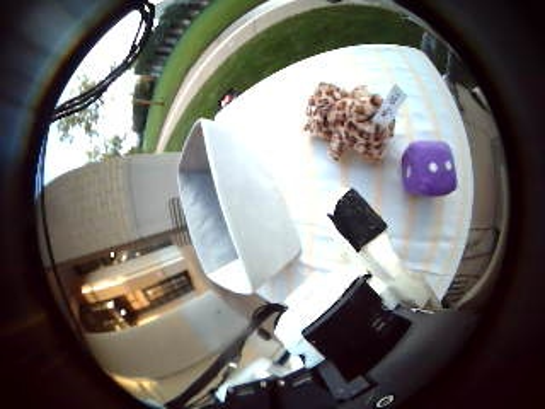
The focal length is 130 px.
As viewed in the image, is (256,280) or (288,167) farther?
(288,167)

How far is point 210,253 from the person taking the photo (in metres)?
0.35

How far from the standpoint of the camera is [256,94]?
302mm

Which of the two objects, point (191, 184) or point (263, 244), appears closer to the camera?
point (263, 244)

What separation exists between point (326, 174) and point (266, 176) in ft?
0.41

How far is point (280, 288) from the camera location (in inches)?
14.20

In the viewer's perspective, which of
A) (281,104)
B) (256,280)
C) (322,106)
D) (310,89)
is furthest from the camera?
(281,104)

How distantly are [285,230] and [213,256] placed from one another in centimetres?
24.2

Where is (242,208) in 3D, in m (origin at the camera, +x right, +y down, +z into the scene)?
(-0.046, 0.012, 0.207)

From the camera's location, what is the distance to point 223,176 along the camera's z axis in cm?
20.0

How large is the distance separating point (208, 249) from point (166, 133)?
5717 mm

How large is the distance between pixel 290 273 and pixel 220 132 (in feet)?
1.24

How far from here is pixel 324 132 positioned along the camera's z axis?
182mm

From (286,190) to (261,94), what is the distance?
0.27 meters

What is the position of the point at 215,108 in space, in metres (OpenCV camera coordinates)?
(-0.929, -1.548, 1.752)

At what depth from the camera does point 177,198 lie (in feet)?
3.80

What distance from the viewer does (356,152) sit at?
0.19 meters

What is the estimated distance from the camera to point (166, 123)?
3398mm

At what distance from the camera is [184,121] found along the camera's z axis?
2682mm

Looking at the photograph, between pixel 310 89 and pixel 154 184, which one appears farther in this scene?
pixel 154 184

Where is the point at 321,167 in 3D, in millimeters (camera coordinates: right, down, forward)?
(97, -65, 238)

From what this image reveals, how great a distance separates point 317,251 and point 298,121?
0.29m

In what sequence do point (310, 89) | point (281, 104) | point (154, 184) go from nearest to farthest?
1. point (310, 89)
2. point (281, 104)
3. point (154, 184)
